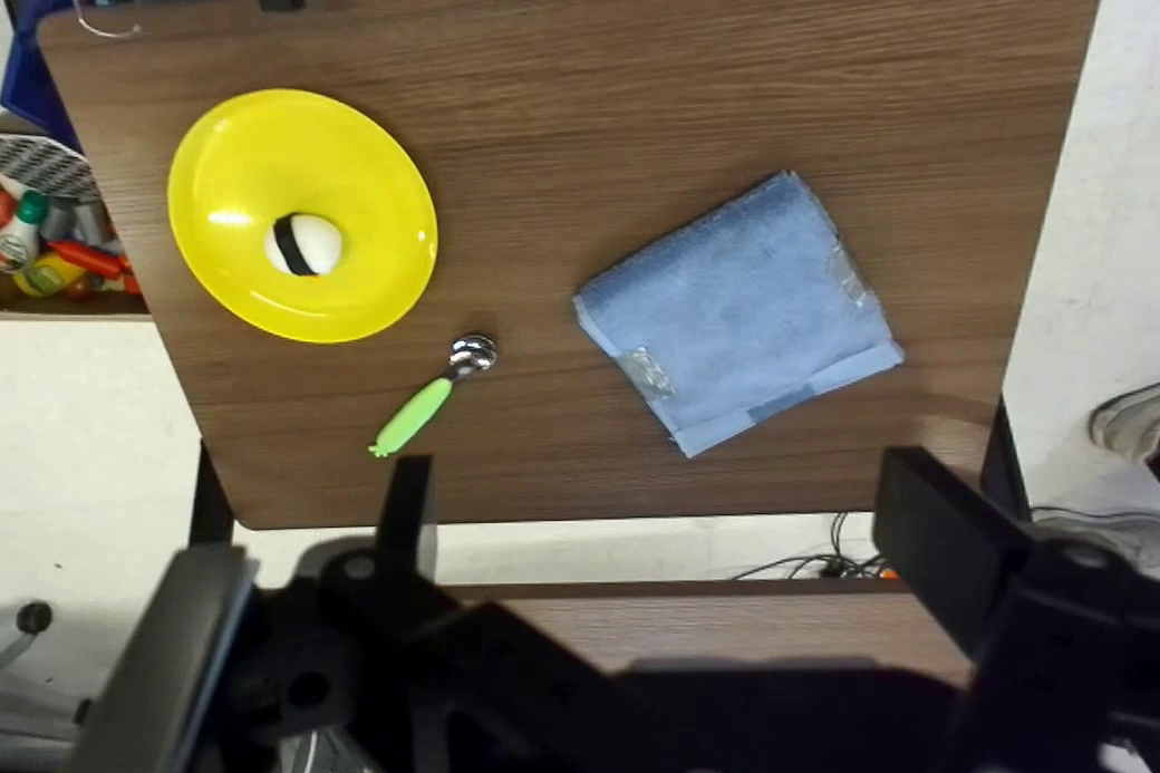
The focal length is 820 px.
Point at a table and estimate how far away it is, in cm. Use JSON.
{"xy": [529, 83], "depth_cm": 52.2}
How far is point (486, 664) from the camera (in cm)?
8.8
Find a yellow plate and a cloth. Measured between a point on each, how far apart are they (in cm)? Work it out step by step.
Yellow plate: pixel (306, 305), depth ≈ 62.7 cm
Cloth: pixel (742, 305), depth ≈ 57.2 cm
Gap across the image ≈ 31.9 cm
Depth gap = 62.7 − 57.2 = 5.5 cm
Total distance = √(gap across the image² + depth gap²) = √(31.9² + 5.5²) = 32.4 cm
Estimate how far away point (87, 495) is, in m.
1.888
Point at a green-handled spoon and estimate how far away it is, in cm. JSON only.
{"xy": [415, 416], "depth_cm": 67.6}
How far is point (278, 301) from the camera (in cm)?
62.8
